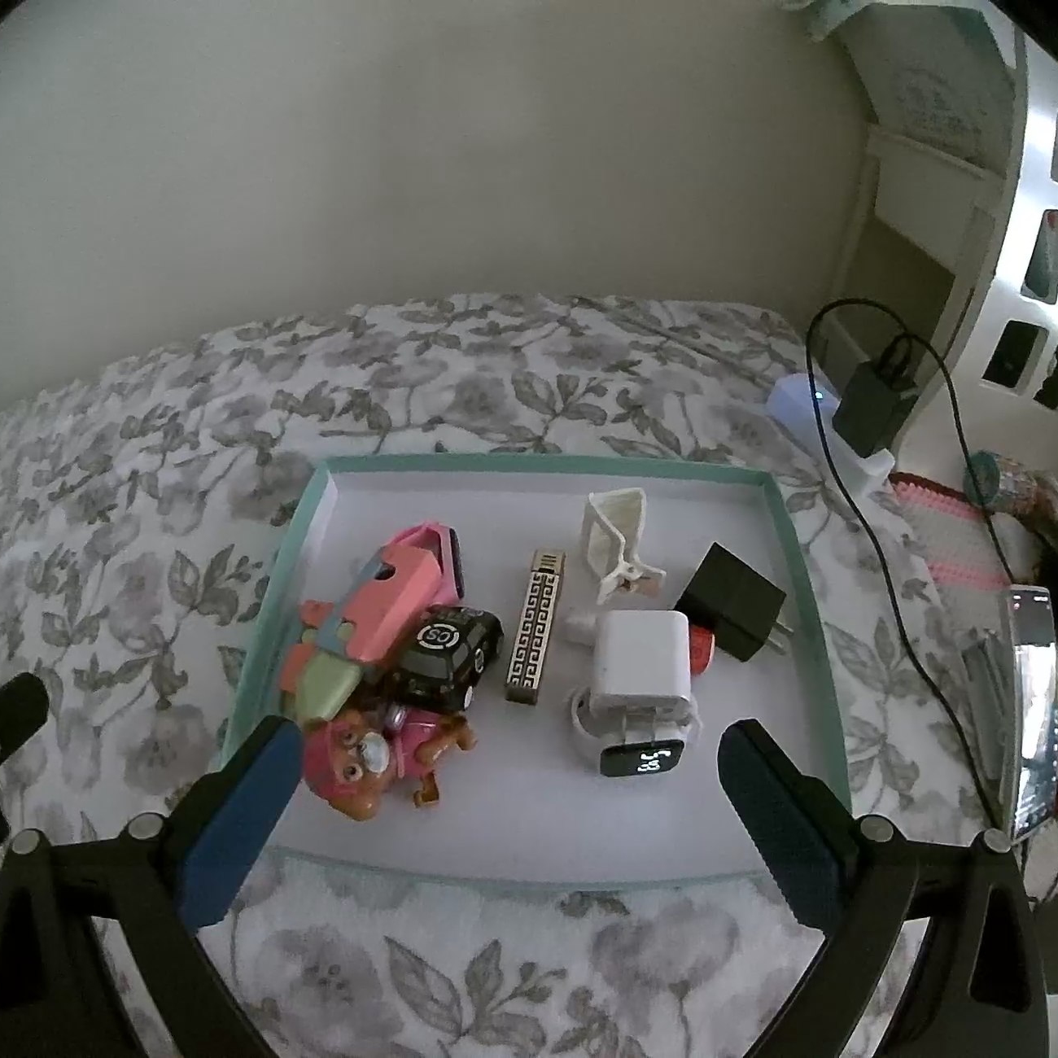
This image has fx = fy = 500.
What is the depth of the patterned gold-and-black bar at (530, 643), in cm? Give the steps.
Real size ≈ 8.1 cm
Edge pixels: (518, 703), (551, 551)
Size in pixels = √((551 − 518)² + (703 − 551)²) = 156 px
Distance = focal length × real size ÷ size in pixels = 500 × 8.1 ÷ 156 = 26.0 cm
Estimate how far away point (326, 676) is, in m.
0.209
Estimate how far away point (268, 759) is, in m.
0.087
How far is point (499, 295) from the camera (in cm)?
48.0
